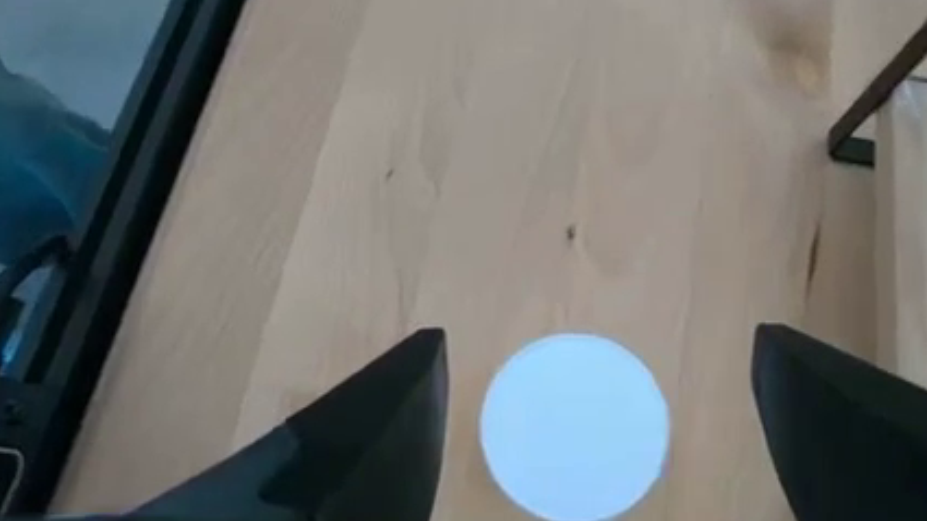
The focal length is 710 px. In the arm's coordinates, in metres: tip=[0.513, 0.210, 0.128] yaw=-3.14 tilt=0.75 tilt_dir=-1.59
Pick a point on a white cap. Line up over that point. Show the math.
White cap: pixel (574, 428)
Going straight down, the gripper lands at: (573, 427)
Error right in the image ≈ 0.000 m
Error up in the image ≈ 0.000 m
Image right, in the arm's axes = (cos(yaw), sin(yaw)) = (cos(-3.14), sin(-3.14)) = (-1.000, -0.002)
Image up, in the arm's axes = (-sin(yaw), cos(yaw)) = (0.002, -1.000)
Move = error right × image right + error up × image up = 0.000 × (-1.000, -0.002) + 0.000 × (0.002, -1.000) = (0.000, 0.000) m
Target = tip + move = (0.513, 0.210) + (0.000, 0.000) = (0.513, 0.210) m
Length of the move = √(0.000² + 0.000²) = 0.000 m
Lined up already (within 0.02 m)? 0.000 < 0.02, so yes
